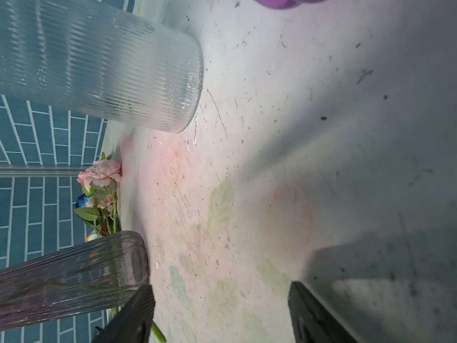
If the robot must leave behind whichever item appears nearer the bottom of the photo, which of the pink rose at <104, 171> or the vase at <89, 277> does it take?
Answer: The pink rose.
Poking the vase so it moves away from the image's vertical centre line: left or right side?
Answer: Right.
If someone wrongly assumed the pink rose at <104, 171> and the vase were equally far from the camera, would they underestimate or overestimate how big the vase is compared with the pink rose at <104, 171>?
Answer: Overestimate.
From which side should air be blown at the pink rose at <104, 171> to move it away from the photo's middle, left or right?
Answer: Right.
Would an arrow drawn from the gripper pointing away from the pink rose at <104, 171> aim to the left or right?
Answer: Right.
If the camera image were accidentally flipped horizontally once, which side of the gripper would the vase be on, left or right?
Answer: Right.
